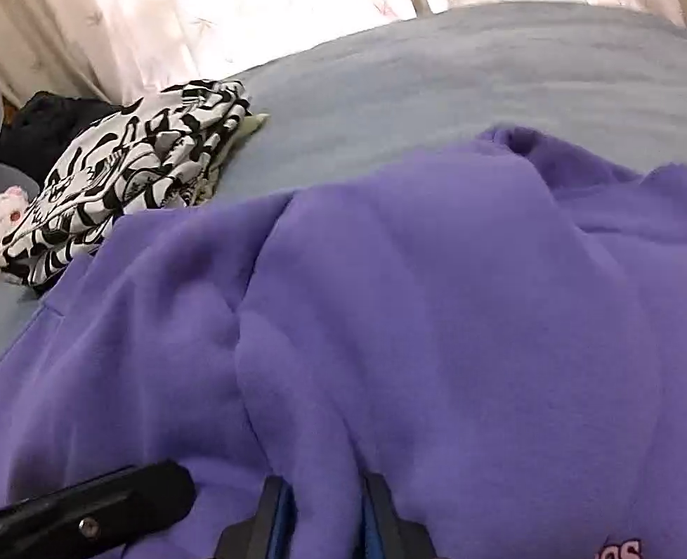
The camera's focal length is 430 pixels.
Operator: How far is pixel (x=313, y=95) from me, looking through this camera? In centimeters, please. Number only.
Robot: 53.9
Operator: Does pixel (x=191, y=186) appear closer to the camera than pixel (x=239, y=437) in this picture? Yes or no?
Robot: no
Operator: Now determine: pixel (x=88, y=133) or pixel (x=555, y=358), which is farther from the camera?
Robot: pixel (x=88, y=133)
